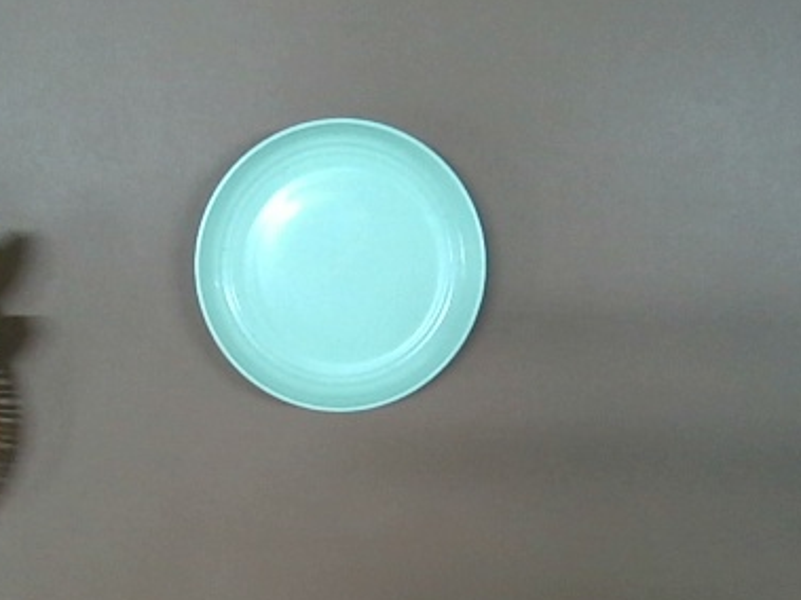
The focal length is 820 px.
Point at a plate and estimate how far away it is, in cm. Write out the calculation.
Location: (341, 265)
Endpoints: (236, 369), (445, 160)
Size in the image = √((445 - 236)² + (369 - 160)²) = 296 px
True size ≈ 20.1 cm
Distance = focal length × true size / size in the image = 820 × 20.1 / 296 = 55.7 cm
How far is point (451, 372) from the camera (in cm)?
59.6
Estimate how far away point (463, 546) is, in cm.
62.5
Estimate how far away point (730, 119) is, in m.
0.555
